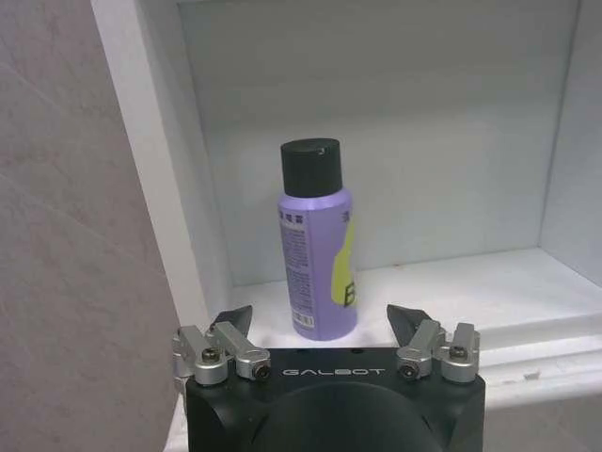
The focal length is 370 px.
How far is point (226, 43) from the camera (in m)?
0.242
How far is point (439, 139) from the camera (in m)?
0.280
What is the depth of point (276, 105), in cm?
26.1
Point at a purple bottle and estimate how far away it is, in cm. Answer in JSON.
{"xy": [314, 206], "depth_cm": 20.5}
